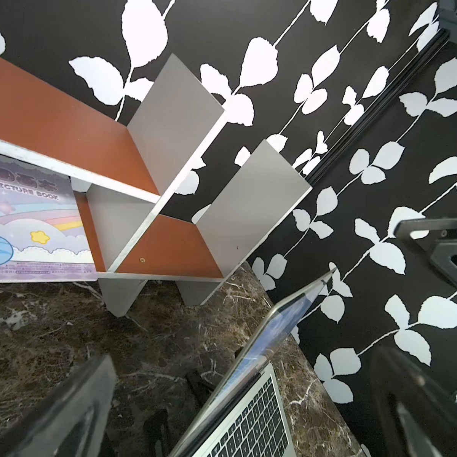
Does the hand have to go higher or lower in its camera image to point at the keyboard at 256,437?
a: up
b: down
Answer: b
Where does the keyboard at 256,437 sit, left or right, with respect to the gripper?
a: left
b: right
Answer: b
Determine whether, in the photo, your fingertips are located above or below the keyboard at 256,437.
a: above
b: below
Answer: a
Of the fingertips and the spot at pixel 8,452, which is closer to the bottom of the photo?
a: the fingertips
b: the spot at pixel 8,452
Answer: b
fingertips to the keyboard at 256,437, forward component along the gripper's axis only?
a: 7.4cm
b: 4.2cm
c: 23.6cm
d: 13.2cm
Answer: d
